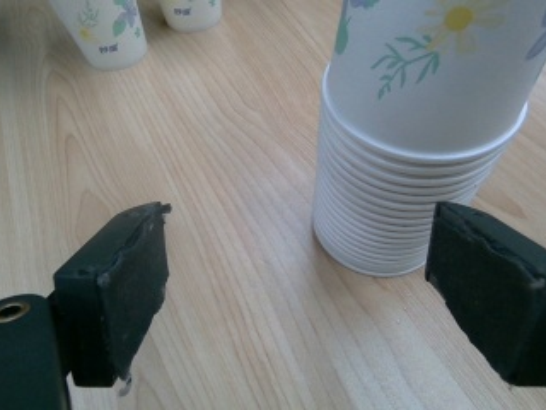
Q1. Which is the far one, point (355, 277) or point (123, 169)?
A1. Of point (355, 277) and point (123, 169), the more remote from the camera is point (123, 169).

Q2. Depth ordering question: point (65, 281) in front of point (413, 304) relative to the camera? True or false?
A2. true

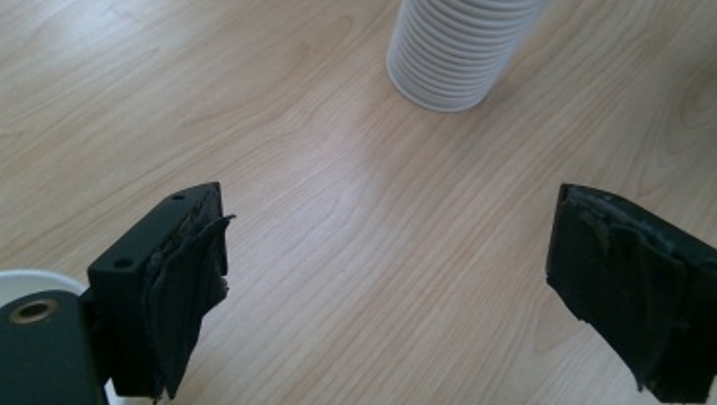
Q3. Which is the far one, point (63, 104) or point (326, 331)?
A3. Of point (63, 104) and point (326, 331), the more remote from the camera is point (63, 104).

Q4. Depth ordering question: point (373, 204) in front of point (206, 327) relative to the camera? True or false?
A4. false

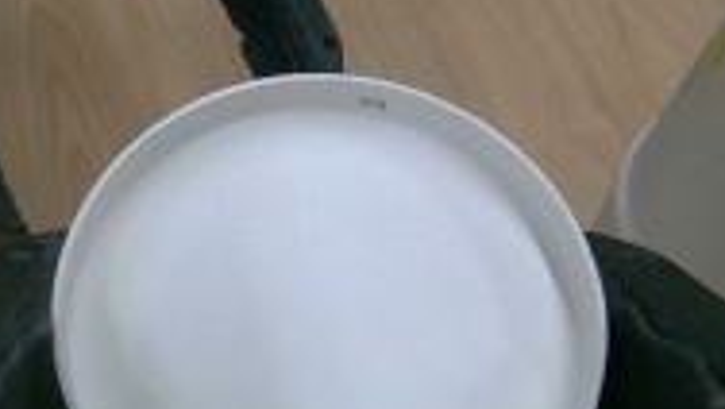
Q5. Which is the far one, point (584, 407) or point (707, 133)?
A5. Of point (584, 407) and point (707, 133), the more remote from the camera is point (707, 133).

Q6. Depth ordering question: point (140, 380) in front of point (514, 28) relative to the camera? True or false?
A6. true

